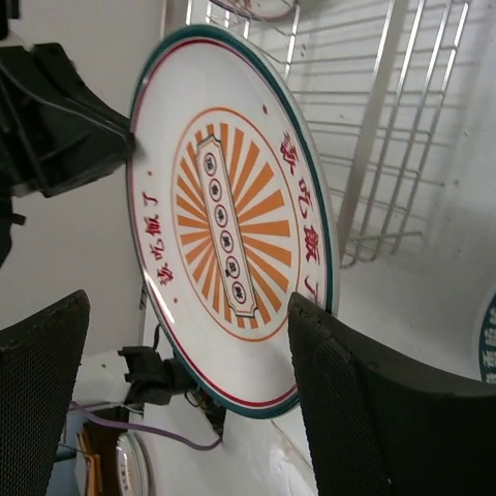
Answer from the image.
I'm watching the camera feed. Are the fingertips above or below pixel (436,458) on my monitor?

Above.

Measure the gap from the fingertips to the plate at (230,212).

1.9 inches.

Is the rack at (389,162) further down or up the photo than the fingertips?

Up.

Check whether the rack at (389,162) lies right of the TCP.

Yes.

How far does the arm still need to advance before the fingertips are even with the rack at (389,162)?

8.4 inches.

